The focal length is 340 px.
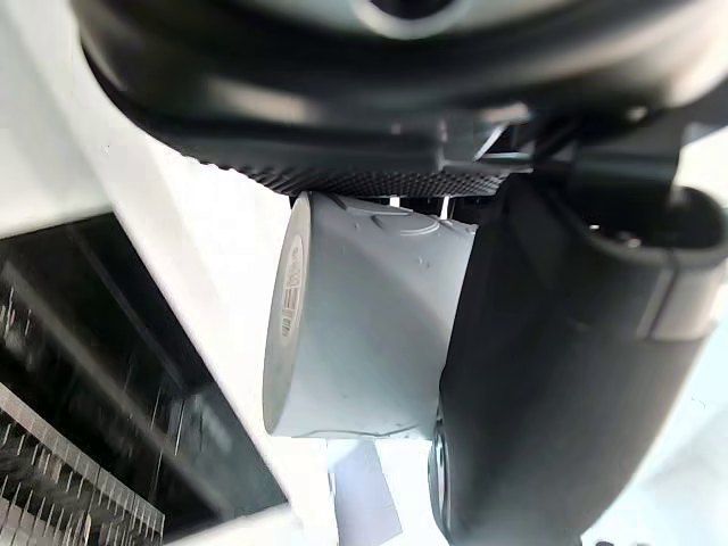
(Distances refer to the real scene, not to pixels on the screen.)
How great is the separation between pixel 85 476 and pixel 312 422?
1.915 ft

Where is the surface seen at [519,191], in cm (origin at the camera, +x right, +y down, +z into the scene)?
(2.1, -1.4, 5.0)

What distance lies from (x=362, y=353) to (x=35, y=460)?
22.41 inches

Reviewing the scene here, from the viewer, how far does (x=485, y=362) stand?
0.058 m

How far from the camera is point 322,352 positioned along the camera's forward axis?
72 mm

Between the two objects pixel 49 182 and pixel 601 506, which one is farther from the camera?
pixel 49 182

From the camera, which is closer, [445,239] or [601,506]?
[601,506]

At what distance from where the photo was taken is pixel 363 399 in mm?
73

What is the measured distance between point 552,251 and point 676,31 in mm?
27

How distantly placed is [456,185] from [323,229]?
0.098 feet

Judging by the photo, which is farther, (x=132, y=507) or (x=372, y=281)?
(x=132, y=507)

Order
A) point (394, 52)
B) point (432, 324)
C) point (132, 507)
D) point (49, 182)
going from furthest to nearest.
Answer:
point (132, 507) → point (49, 182) → point (432, 324) → point (394, 52)

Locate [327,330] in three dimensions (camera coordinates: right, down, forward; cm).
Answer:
(-1.1, 0.9, 7.1)

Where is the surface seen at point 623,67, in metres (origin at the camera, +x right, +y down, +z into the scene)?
(0.029, -0.026, 0.040)

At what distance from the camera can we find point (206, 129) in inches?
2.05

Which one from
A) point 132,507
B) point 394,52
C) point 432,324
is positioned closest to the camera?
point 394,52

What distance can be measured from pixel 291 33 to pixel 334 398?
63 millimetres

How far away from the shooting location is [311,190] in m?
0.080

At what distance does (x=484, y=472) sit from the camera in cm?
6.1

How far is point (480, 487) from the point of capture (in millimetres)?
62

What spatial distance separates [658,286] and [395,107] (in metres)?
0.040

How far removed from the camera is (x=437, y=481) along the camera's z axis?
0.240ft

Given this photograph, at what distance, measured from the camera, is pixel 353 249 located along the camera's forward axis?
0.074 meters
